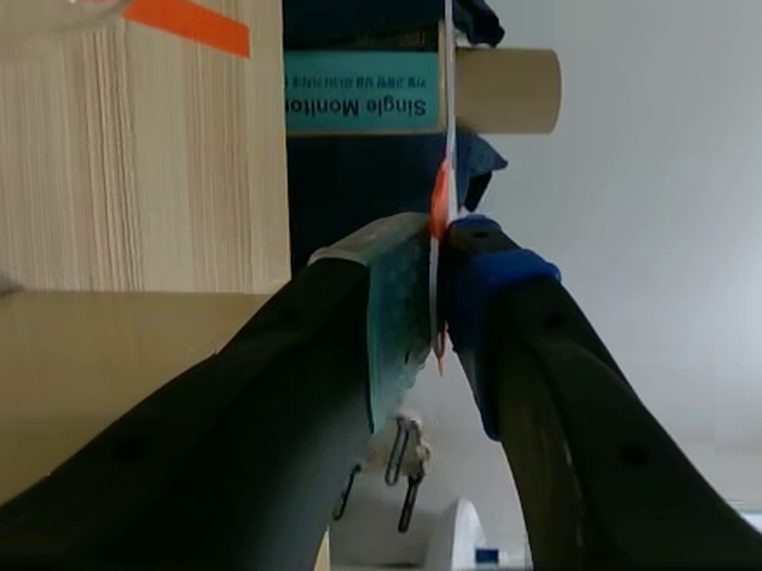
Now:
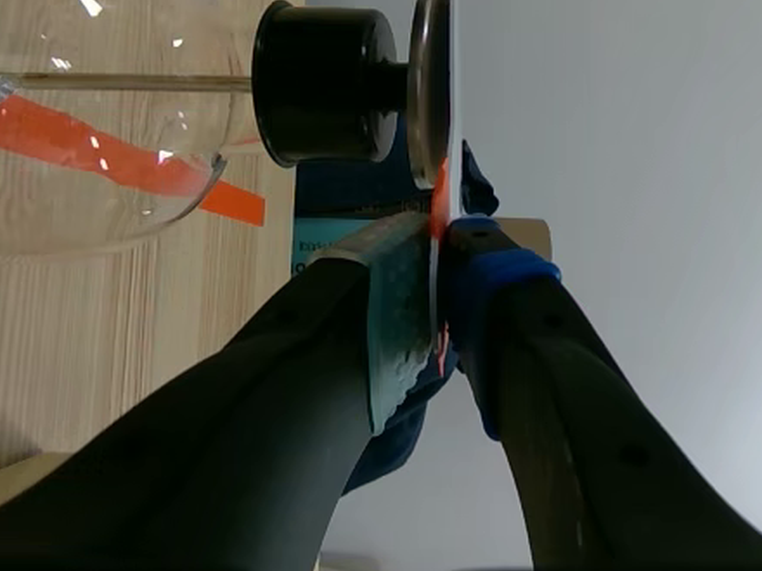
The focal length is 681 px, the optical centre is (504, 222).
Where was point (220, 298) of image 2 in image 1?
[207, 131]
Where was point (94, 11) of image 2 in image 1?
out of view
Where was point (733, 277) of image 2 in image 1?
[748, 113]
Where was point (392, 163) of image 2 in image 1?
out of view
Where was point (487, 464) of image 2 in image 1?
hidden
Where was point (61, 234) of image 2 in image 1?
[5, 51]
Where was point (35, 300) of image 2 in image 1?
out of view
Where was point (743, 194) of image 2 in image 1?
out of view
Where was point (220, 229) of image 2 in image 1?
[199, 56]
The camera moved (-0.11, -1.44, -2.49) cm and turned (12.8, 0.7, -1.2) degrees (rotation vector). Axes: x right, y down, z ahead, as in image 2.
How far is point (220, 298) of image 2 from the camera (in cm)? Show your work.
Same point in image 1: (207, 131)
Lens distortion: small
Without the rotation = (207, 131) rotated by (-12.8, -0.7, 1.2) degrees = (199, 277)
Shift in x = 199 − 220 = -21 px
Pixels from centre = 199 − 504 = -305 px
Depth = (focal length × move right − pixels from centre × move ahead) / shift = (681 × (-0.11) − (-305) × (-2.49)) / (-21) = (-74.91 − 759.45) / (-21) = -834.36 / (-21) = 39.7 cm
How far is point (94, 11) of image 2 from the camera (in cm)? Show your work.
Same point in image 1: out of view, so can't triangulate
Depth ≈ 27.2 cm
